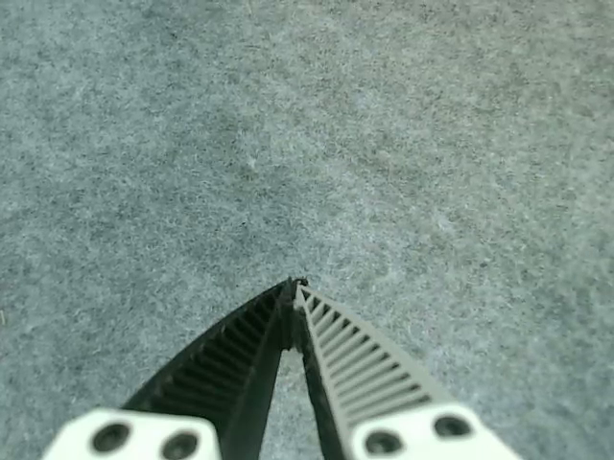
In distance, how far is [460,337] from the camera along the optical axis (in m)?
0.175

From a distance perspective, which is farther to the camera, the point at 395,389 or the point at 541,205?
the point at 541,205

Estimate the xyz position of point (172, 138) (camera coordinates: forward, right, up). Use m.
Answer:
(0.197, -0.061, 0.041)

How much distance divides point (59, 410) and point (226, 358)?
0.366 feet

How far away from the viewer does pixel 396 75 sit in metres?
0.208

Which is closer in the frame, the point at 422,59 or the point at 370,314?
the point at 370,314

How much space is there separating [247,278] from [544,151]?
14.5cm

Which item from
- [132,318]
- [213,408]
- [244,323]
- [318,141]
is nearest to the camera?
[213,408]

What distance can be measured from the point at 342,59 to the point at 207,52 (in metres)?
0.065

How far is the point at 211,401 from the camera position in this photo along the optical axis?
0.277 ft

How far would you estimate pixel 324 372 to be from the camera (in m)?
0.092

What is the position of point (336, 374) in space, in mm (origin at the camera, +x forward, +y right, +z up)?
(91, 6, -31)

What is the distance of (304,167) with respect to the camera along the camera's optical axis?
7.65 inches

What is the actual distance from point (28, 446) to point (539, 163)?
0.788ft

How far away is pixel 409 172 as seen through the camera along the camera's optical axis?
0.637ft

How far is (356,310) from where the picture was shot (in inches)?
6.97

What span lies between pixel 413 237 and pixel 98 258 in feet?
0.439

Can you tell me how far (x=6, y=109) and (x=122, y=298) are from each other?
108mm

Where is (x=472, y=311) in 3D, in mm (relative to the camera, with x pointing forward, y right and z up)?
(178, 68, -34)

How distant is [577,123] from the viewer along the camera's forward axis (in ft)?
0.663

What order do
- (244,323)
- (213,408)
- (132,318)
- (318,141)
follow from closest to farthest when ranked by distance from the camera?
1. (213,408)
2. (244,323)
3. (132,318)
4. (318,141)

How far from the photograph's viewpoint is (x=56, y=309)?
0.579ft

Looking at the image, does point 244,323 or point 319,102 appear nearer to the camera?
point 244,323
